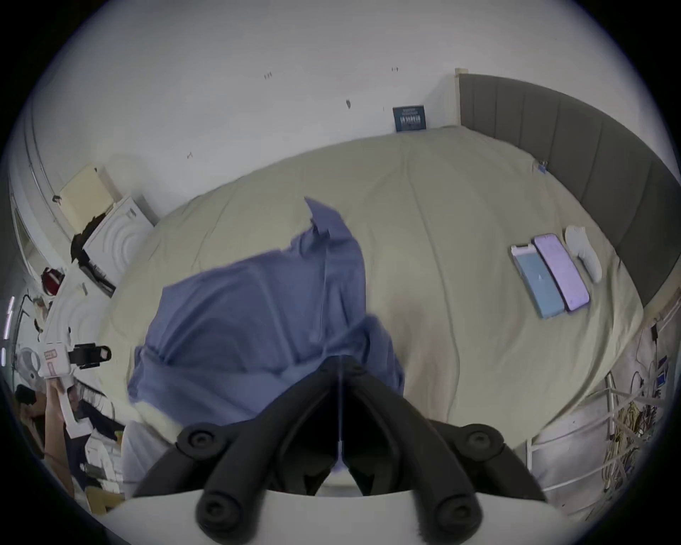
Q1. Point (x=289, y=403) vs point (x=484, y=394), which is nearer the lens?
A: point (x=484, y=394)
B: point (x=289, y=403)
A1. B

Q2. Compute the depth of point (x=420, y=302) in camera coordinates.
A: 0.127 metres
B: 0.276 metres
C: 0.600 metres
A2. B

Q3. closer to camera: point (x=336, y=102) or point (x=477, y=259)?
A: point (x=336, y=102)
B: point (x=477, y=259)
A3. B

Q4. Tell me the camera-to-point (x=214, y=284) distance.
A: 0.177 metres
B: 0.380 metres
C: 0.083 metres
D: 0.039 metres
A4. B

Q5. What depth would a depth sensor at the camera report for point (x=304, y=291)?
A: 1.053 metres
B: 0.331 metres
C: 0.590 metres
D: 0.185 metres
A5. B

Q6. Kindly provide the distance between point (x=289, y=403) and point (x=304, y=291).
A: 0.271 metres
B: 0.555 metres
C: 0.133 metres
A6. A

